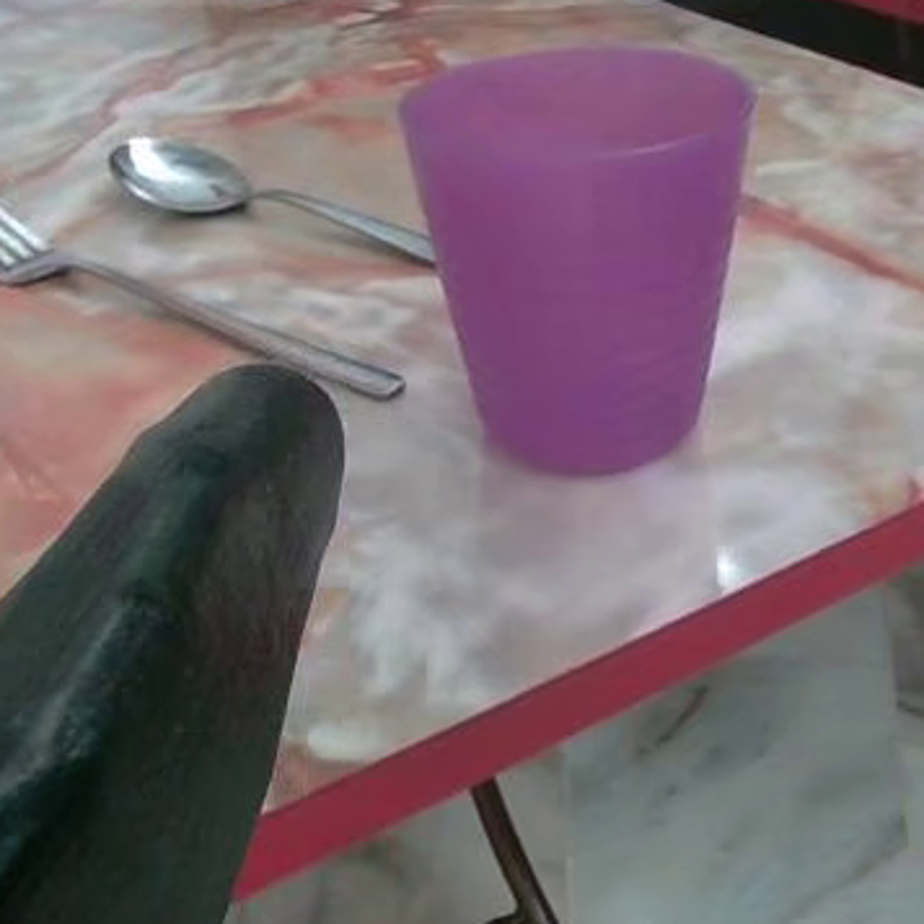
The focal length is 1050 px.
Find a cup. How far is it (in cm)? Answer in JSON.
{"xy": [578, 252], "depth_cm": 20.0}
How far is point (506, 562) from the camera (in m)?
0.22
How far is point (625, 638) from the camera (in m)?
0.20
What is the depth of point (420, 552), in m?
0.22
